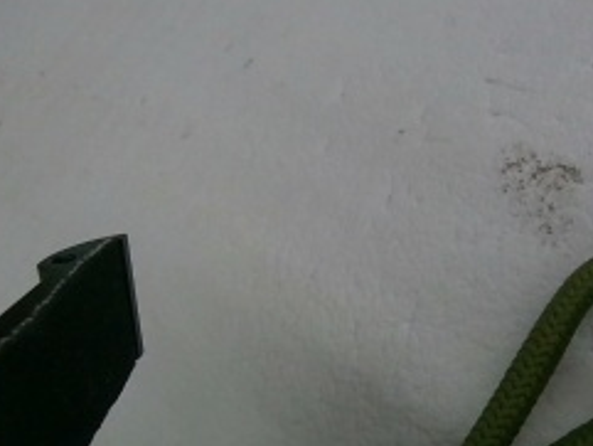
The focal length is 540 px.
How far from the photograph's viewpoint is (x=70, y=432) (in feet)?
0.24

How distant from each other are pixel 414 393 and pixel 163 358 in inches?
2.59

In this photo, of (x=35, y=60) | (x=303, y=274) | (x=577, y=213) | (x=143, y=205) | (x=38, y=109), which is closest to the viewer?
(x=577, y=213)

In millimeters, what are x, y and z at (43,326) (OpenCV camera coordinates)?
(-32, 13, 69)

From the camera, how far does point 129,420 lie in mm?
134

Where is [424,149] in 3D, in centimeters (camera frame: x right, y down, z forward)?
(3.3, -1.9, 13.6)

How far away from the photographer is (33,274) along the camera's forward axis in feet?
0.58

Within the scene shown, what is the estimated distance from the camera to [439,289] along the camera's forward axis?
117 millimetres

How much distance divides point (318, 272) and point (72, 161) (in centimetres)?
11.3

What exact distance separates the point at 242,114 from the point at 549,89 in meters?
0.09

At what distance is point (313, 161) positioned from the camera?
0.15 m

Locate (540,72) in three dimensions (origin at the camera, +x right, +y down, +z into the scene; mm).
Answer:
(62, -38, 132)

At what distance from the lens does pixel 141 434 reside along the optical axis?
130 millimetres

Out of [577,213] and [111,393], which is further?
[577,213]

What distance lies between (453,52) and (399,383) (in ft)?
0.30

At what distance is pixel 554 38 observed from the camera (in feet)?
0.44

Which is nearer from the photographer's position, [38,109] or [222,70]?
[222,70]

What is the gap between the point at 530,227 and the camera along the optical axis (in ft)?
0.38

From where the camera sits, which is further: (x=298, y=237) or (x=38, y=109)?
(x=38, y=109)

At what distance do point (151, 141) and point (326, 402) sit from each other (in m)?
0.11

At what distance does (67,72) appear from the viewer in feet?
0.75

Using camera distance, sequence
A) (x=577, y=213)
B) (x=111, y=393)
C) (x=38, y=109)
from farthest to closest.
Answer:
(x=38, y=109) > (x=577, y=213) > (x=111, y=393)

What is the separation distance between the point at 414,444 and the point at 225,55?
0.467 ft
